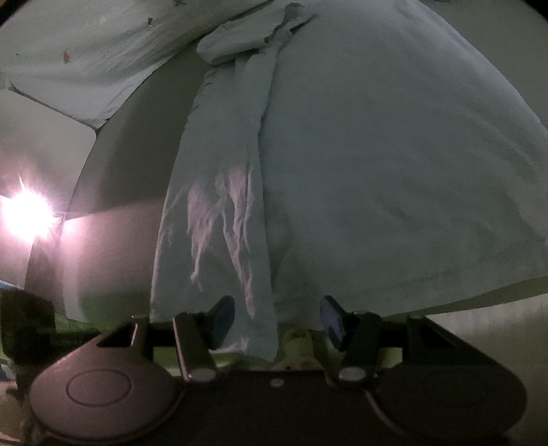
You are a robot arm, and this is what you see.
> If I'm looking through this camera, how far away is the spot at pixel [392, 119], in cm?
19.3 cm
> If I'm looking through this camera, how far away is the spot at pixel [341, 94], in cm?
22.2 cm
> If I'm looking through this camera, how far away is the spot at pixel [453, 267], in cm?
15.3 cm
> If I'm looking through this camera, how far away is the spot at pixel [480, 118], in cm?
15.3 cm
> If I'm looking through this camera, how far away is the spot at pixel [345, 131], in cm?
21.1 cm
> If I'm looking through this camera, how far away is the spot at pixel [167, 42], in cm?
50.9 cm
